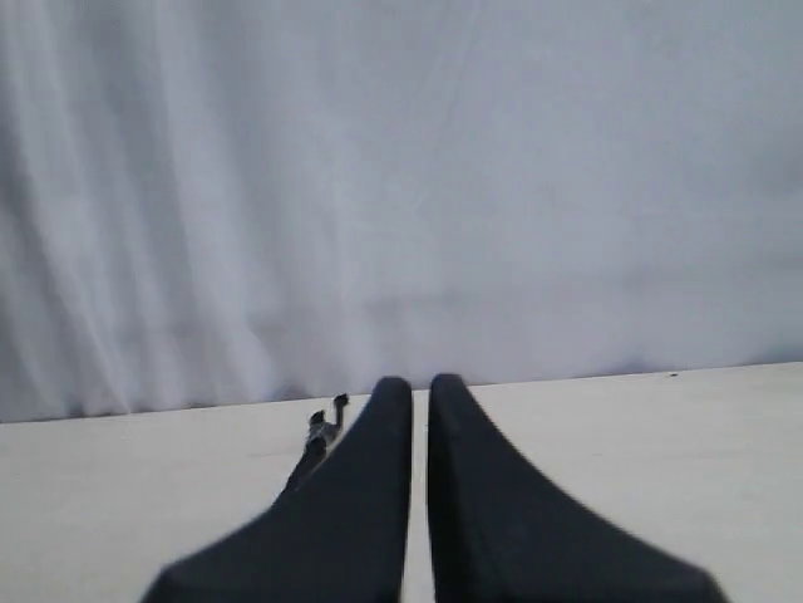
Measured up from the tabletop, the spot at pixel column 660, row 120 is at 28.1 centimetres.
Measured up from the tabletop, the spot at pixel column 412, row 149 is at 29.2 centimetres.
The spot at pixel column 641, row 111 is 29.3 centimetres above the tabletop.
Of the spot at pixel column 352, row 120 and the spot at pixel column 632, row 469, the spot at pixel column 632, row 469 is lower.
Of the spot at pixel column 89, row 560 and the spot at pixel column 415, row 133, the spot at pixel column 415, row 133 is higher.
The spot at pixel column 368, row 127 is 32.2 centimetres above the tabletop.
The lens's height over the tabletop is 32.2 centimetres.
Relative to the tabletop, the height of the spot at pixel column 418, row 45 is 39.3 centimetres.
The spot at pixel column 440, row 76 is 36.0 centimetres above the tabletop.
